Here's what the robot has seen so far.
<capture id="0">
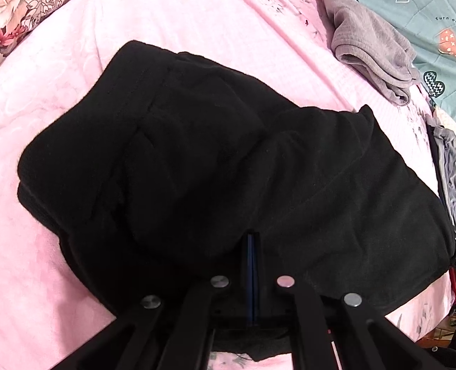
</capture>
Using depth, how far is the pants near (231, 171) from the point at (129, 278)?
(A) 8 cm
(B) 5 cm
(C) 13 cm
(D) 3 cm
A
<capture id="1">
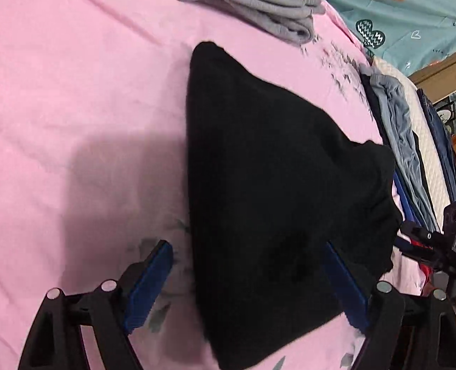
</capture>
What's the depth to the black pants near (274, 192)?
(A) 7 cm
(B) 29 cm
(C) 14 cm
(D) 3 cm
C
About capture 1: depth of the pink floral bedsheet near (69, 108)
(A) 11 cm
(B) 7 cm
A
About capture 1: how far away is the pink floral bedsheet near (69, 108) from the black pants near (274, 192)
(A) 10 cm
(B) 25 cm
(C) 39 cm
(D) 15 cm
D
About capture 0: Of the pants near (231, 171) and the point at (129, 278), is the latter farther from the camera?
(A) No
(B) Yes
A
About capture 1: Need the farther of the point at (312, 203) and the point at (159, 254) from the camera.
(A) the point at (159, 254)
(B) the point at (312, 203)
B
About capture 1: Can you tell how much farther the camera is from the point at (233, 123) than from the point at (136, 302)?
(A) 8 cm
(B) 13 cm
A
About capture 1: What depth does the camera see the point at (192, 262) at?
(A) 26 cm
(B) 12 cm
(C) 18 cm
B
